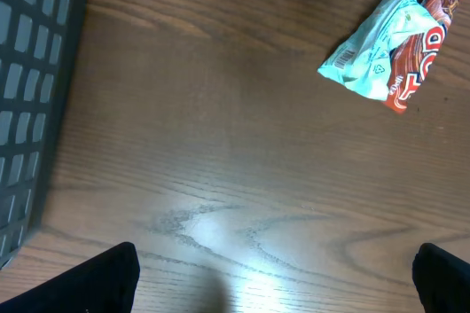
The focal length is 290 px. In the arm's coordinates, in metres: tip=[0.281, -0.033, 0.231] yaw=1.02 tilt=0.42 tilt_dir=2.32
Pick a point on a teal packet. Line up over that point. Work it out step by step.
Teal packet: pixel (356, 66)
Going straight down, the gripper lands at: (249, 175)
Error right in the picture ~ 0.107 m
Error up in the picture ~ 0.116 m
Picture right, in the arm's axes = (cos(yaw), sin(yaw)) = (cos(1.02), sin(1.02)) = (0.523, 0.852)
Picture up, in the arm's axes = (-sin(yaw), cos(yaw)) = (-0.852, 0.523)
Move = error right * picture right + error up * picture up = 0.107 * (0.523, 0.852) + 0.116 * (-0.852, 0.523) = (-0.043, 0.152) m
New position = tip + move = (0.281, -0.033) + (-0.043, 0.152) = (0.238, 0.119) m
Distance to move = sqrt((-0.043)**2 + 0.152**2) = 0.158 m
Lined up already (within 0.02 m)? 0.158 >= 0.02, so no
